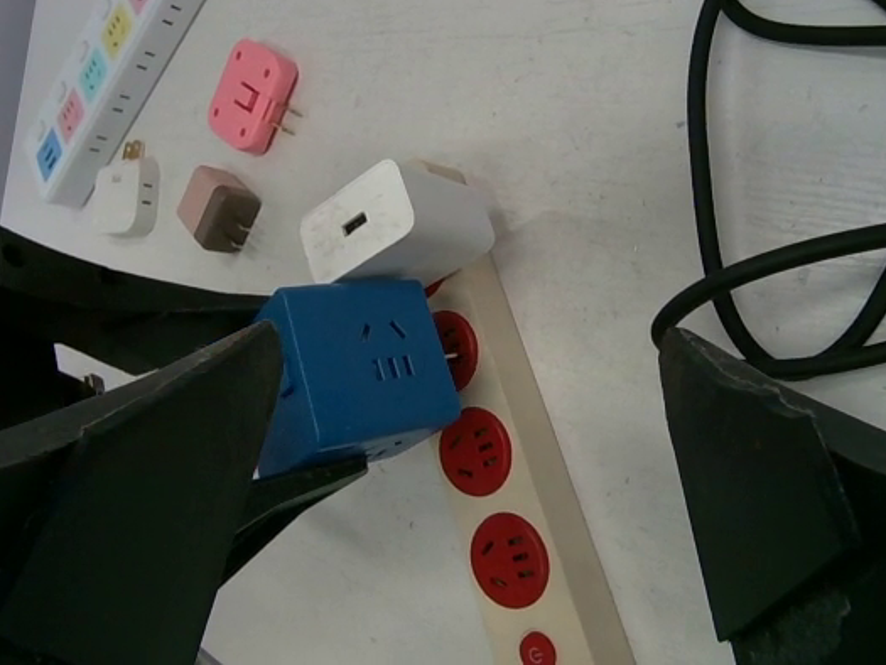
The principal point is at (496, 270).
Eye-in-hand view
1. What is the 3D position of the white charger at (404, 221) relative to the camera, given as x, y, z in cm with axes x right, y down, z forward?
(-3.3, -1.7, 23.6)
